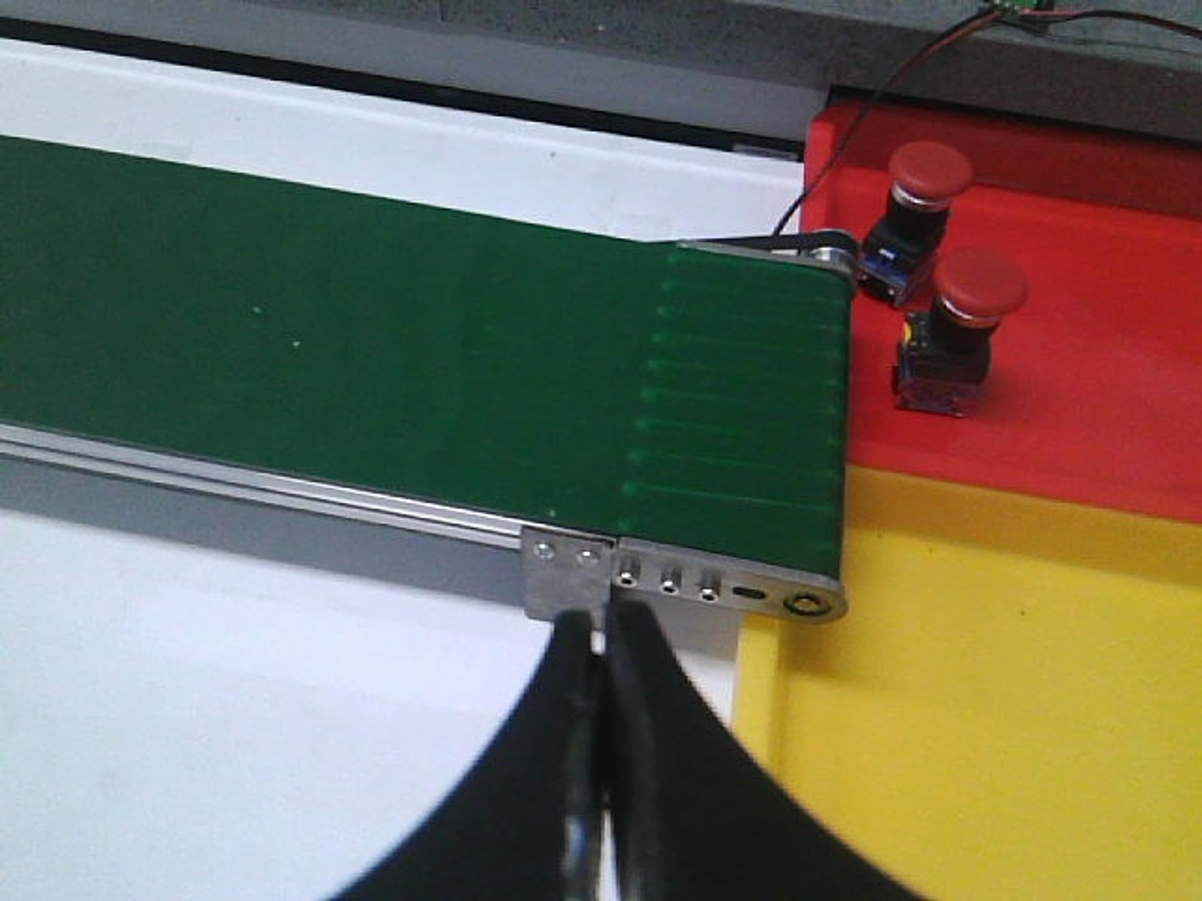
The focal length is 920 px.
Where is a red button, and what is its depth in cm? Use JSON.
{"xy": [932, 169], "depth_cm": 43.0}
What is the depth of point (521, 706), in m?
0.088
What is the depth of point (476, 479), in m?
0.330
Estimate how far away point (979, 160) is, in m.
0.531
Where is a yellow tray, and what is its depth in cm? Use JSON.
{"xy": [990, 727], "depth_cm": 35.3}
